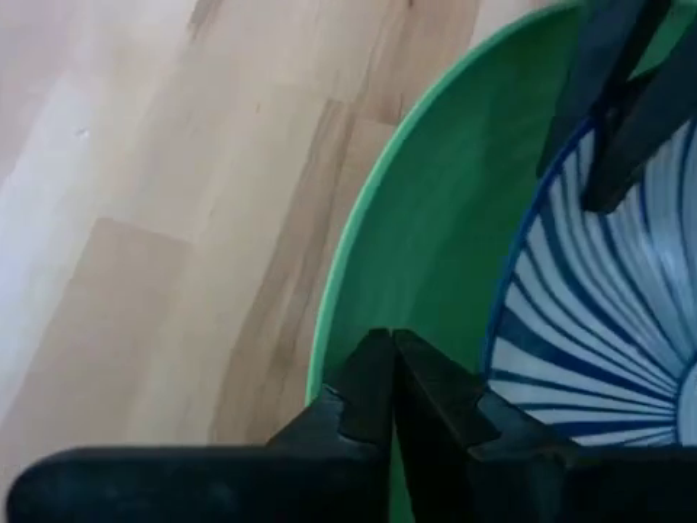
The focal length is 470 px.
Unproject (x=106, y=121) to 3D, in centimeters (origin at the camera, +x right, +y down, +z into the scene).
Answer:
(-10.3, -6.0, 20.0)

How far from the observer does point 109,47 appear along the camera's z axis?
0.685 ft

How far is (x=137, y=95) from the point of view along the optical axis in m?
0.204

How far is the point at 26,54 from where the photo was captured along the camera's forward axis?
0.206 meters

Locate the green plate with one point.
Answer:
(440, 218)

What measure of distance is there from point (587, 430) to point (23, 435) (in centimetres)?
19.2

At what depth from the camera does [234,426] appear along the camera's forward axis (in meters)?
0.171

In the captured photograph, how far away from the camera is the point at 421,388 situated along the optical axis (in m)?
0.077

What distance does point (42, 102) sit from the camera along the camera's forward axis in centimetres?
20.1

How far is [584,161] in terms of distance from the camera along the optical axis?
0.420 ft

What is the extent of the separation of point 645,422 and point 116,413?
179mm

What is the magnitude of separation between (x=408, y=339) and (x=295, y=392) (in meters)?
0.090

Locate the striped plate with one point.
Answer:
[694, 304]

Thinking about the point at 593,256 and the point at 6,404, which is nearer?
the point at 593,256

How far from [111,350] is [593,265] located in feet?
0.559

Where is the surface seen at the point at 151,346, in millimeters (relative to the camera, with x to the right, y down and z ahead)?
(-75, 32, 178)

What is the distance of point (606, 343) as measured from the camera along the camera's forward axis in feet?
0.465

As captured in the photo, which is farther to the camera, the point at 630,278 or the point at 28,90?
the point at 28,90
